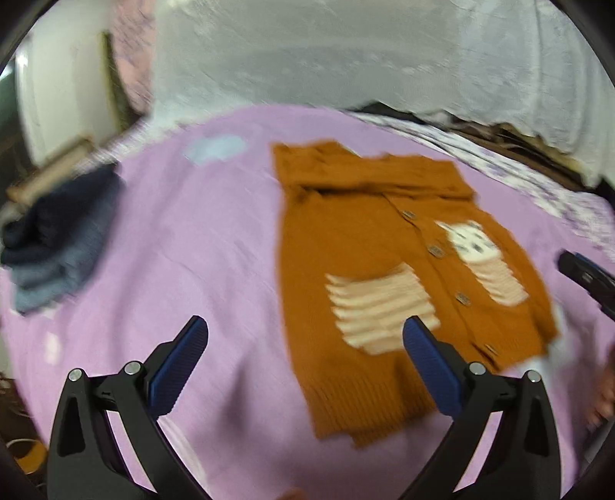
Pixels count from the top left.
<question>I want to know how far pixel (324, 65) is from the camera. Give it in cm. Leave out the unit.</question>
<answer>58.9</answer>
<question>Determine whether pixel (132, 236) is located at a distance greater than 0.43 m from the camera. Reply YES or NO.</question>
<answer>NO</answer>
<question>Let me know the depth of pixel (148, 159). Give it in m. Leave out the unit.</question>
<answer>0.457</answer>
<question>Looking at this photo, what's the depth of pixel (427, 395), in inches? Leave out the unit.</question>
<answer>4.8</answer>
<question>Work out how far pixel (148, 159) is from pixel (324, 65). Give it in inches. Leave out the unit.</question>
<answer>23.6</answer>
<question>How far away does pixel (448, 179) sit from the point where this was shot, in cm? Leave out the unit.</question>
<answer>33.6</answer>
